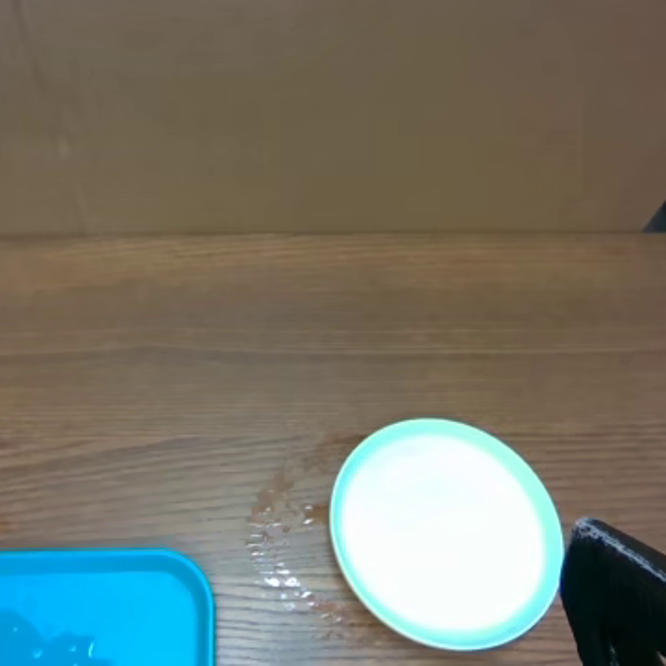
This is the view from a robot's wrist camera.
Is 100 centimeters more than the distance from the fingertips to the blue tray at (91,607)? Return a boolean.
true

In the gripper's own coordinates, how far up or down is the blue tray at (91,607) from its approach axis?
31.7 centimeters down

